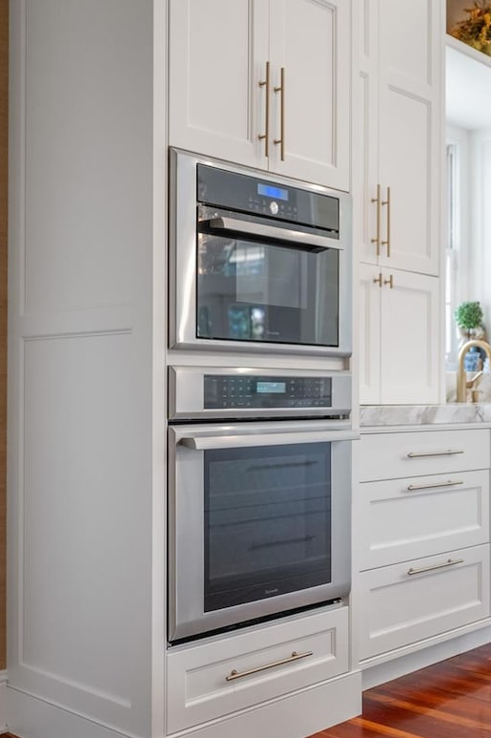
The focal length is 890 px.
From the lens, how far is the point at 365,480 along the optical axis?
8.72ft

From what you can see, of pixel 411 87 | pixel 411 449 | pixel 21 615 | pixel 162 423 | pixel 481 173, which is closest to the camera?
pixel 162 423

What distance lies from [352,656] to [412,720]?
0.78ft

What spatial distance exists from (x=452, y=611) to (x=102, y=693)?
55.3 inches

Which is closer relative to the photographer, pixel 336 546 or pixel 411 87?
pixel 336 546

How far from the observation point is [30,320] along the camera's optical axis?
94.9 inches

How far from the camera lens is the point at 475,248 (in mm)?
4705

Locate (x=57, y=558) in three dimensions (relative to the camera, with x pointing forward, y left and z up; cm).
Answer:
(230, 49, -49)

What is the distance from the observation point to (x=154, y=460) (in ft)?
6.60

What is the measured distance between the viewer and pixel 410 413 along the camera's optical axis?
9.39 ft

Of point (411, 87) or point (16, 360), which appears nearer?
point (16, 360)

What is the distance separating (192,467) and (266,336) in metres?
0.41

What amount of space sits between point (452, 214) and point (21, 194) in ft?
9.21

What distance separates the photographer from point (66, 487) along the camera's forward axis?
228cm

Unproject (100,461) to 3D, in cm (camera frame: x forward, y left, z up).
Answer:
(217, 36, -23)

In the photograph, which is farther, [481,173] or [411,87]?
[481,173]

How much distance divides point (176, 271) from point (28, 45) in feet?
2.93

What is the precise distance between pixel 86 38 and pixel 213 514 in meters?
1.23

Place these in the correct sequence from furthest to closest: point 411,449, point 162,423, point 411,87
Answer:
point 411,87 > point 411,449 > point 162,423

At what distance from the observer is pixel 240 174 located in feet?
7.30

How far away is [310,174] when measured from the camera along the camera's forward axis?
96.6 inches

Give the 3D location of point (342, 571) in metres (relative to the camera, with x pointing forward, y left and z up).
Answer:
(2.50, -0.28, -0.57)

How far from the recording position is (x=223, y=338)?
84.8 inches
